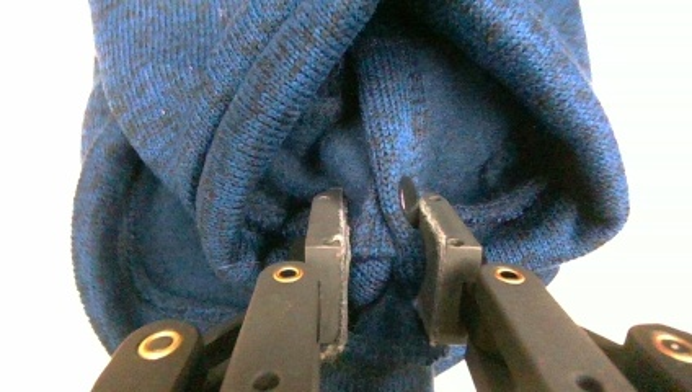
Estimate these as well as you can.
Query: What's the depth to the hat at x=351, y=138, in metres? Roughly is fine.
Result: 0.10m.
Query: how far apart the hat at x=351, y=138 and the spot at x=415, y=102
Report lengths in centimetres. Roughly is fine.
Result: 2cm.
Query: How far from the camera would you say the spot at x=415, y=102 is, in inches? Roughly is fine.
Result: 4in.
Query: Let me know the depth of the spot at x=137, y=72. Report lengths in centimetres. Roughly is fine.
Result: 9cm.
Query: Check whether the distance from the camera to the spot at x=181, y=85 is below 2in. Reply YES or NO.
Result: NO.
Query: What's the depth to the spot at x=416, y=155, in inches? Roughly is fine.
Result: 4in.
